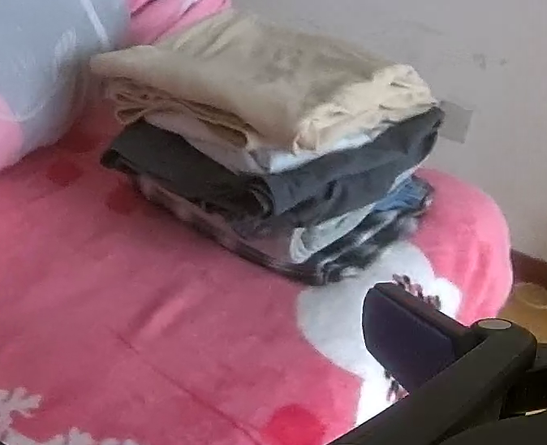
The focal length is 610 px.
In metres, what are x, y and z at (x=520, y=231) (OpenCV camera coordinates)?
(0.653, 0.039, 1.515)

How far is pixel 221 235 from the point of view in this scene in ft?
1.852

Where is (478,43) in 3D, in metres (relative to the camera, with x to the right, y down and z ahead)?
(0.505, -0.411, 1.368)

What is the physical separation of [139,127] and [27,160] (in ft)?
0.702

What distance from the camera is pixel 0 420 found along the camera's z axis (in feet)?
1.281

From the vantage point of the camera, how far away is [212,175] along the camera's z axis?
1.571 feet

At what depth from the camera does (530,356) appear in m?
0.093

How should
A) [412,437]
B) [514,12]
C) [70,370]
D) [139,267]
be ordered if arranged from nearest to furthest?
[412,437]
[70,370]
[139,267]
[514,12]

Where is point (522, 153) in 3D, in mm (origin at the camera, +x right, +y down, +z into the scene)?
(626, -153, 1430)

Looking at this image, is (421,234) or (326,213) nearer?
(326,213)

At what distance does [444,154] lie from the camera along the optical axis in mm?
1505

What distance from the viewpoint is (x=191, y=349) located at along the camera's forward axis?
475 millimetres

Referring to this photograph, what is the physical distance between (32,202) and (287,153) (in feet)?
1.065

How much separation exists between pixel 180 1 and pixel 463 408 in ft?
2.583

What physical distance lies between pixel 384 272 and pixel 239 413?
0.211 meters

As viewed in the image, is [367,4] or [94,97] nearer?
[94,97]

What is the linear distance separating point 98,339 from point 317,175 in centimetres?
22.0

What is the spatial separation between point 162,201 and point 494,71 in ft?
3.485

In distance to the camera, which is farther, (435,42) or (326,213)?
(435,42)

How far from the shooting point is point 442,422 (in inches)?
3.02

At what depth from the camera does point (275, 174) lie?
1.482 ft

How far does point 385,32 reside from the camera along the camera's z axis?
1.472m

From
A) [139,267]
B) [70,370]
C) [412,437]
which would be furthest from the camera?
[139,267]
